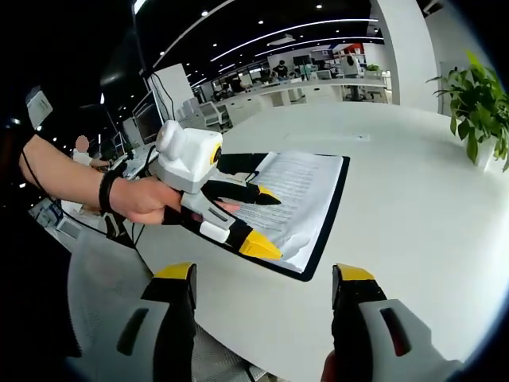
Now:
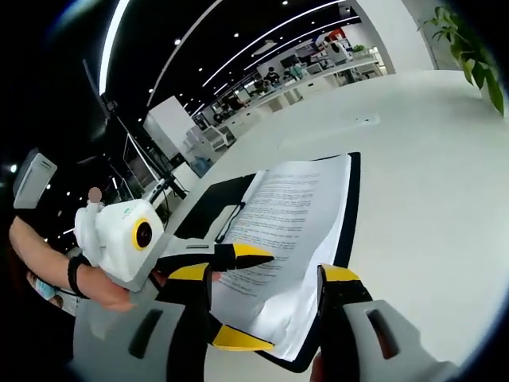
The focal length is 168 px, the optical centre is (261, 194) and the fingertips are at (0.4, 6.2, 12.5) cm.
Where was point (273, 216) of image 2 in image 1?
[284, 181]
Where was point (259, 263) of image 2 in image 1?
[272, 203]
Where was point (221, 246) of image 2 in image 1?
[250, 184]
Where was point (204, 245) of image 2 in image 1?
[239, 180]
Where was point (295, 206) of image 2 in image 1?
[301, 179]
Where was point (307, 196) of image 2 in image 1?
[310, 174]
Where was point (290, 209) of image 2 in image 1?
[297, 180]
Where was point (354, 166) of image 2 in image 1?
[344, 166]
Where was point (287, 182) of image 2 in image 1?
[295, 163]
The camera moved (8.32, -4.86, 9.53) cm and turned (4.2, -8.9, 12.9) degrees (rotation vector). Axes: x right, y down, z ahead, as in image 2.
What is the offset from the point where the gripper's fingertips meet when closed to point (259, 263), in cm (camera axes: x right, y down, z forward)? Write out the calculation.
In image 1: (272, 203)
Lens distortion: small
Without the rotation = (272, 203) rotated by (-4.2, 8.9, -12.9) degrees = (302, 210)
Shift in y = 210 - 263 = -53 px
Pixels from centre = 210 - 194 = 16 px
Depth = (focal length * move down - pixels from centre * move ahead) / shift = (168 * (-4.86) - 16 * 9.53) / (-53) = (-816.48 - 152.48) / (-53) = -968.96 / (-53) = 18.3 cm
Right of the camera ≈ -0.2 cm
Down from the camera ≈ 7.9 cm
Offset = (right, down, depth) - fingertips = (-0.2, 7.9, 18.3) - (0.4, 6.2, 12.5) = (-0.6, 1.7, 5.8) cm
If I closed now, would that point be between the fingertips? no
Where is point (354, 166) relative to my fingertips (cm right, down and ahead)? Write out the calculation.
In image 1: (344, 166)
Lens distortion: too large to triangulate
Depth ≈ 23.7 cm
Right of the camera ≈ 14.9 cm
Down from the camera ≈ -4.5 cm
Offset = (right, down, depth) - fingertips = (14.9, -4.5, 23.7) - (0.4, 6.2, 12.5) = (14.5, -10.7, 11.2) cm
If I closed now, would that point be between the fingertips? no
